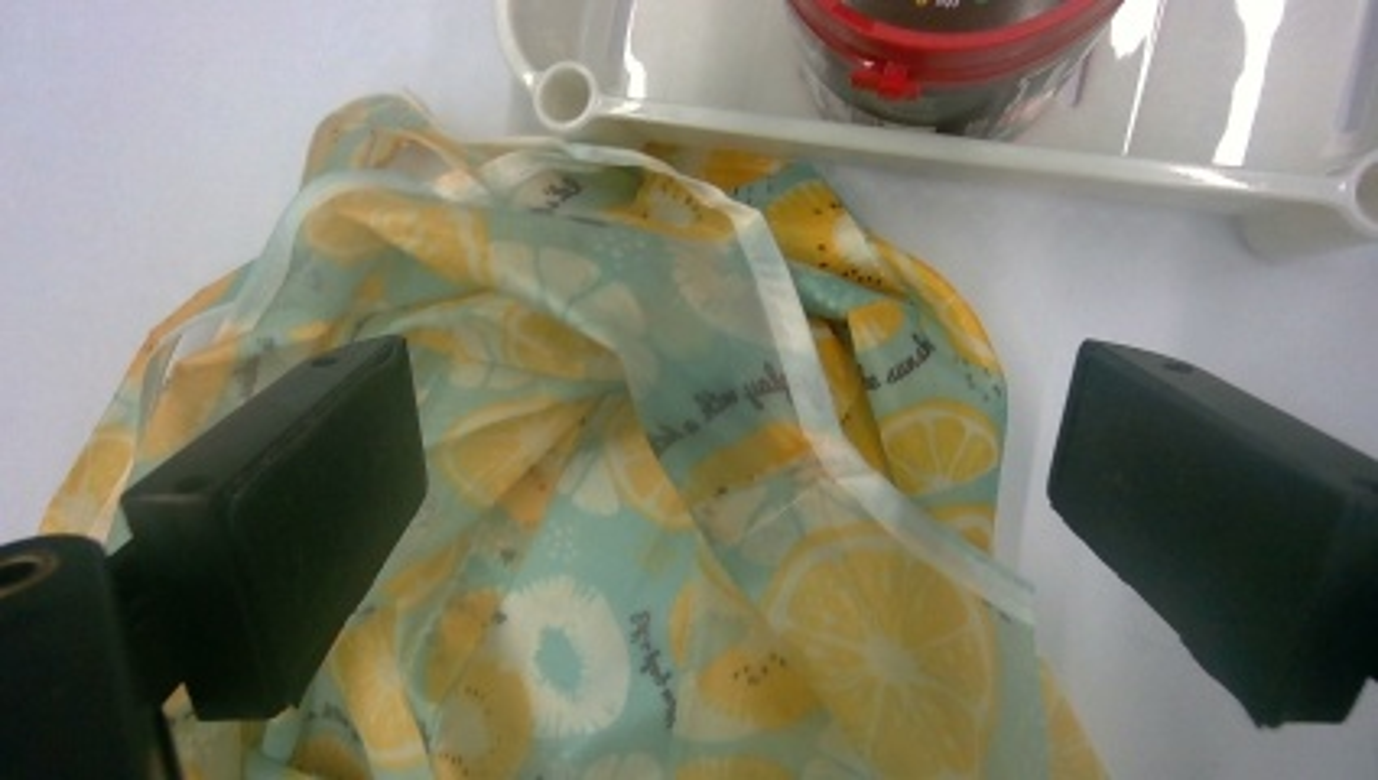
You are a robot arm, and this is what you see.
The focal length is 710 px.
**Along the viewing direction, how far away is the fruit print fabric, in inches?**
5.4 inches

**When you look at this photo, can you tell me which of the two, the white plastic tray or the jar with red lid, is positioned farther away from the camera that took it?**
the white plastic tray

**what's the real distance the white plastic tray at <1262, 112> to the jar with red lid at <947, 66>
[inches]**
4.0 inches

